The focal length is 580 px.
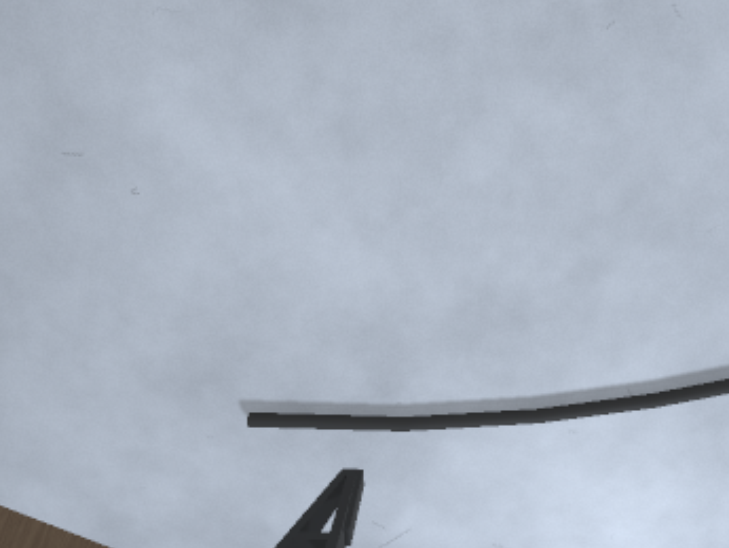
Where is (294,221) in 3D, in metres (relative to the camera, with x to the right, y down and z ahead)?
(-0.026, -0.020, 0.233)

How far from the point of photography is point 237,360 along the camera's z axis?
10.20 inches

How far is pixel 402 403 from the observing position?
256 mm

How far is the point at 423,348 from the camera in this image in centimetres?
24.5

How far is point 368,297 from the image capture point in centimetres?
24.0

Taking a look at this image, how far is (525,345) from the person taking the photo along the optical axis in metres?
0.238

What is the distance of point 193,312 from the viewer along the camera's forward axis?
25.3 cm

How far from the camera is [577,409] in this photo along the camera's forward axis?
0.239 metres

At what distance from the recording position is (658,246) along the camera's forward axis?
0.705ft

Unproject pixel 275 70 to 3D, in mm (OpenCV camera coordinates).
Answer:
(-30, -72, 214)

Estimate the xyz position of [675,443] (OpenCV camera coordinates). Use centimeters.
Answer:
(14.2, 7.8, 24.5)

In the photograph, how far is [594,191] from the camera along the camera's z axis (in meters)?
0.211
